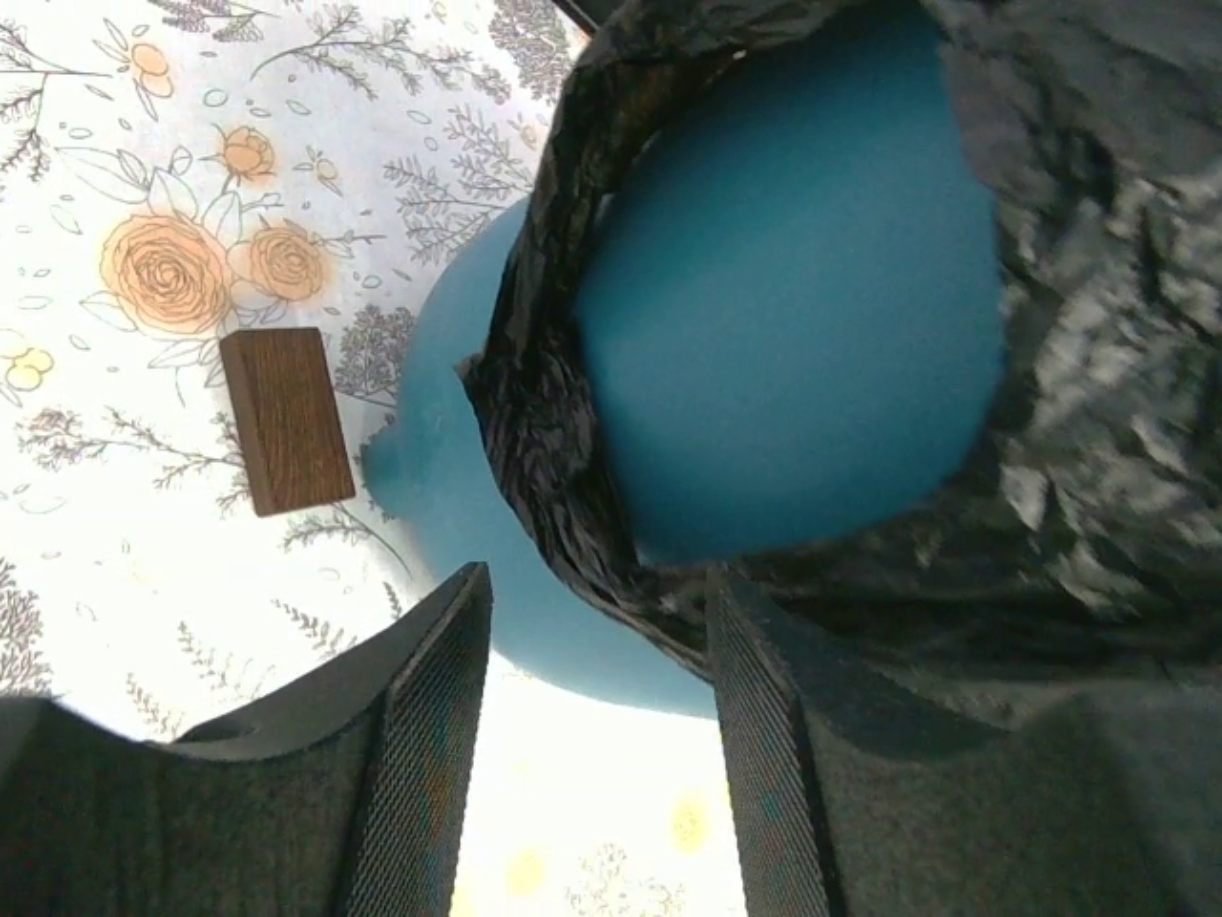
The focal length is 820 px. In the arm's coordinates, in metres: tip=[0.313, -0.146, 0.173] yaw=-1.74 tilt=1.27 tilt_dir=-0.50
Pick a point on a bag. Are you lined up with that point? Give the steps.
Bag: at (1167, 530)
Where the gripper would land if lowered straight down: (230, 615)
Offset right in the image ≈ 0.025 m
Offset up in the image ≈ 0.000 m
Image right, in the arm's axes = (cos(yaw), sin(yaw)) = (cos(-1.74), sin(-1.74)) = (-0.168, -0.986)
Image up, in the arm's axes = (-sin(yaw), cos(yaw)) = (0.986, -0.168)
Move = offset right × image right + offset up × image up = 0.025 × (-0.168, -0.986) + 0.000 × (0.986, -0.168) = (-0.004, -0.025) m
Target = tip + move = (0.313, -0.146) + (-0.004, -0.025) = (0.309, -0.171) m
Distance to move = √((-0.004)² + (-0.025)²) = 0.025 m
Lined up (within 0.02 m)? 0.025 ≥ 0.02, so no
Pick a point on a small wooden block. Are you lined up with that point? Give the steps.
Small wooden block: at (279, 390)
Where the gripper would land if lowered straight down: (230, 615)
Offset right in the image ≈ 0.001 m
Offset up in the image ≈ 0.071 m
Image right, in the arm's axes = (cos(yaw), sin(yaw)) = (cos(-1.74), sin(-1.74)) = (-0.168, -0.986)
Image up, in the arm's axes = (-sin(yaw), cos(yaw)) = (0.986, -0.168)
Move = offset right × image right + offset up × image up = 0.001 × (-0.168, -0.986) + 0.071 × (0.986, -0.168) = (0.070, -0.013) m
Target = tip + move = (0.313, -0.146) + (0.070, -0.013) = (0.383, -0.159) m
Distance to move = √(0.070² + (-0.013)²) = 0.071 m
Lined up (within 0.02 m)? 0.071 ≥ 0.02, so no
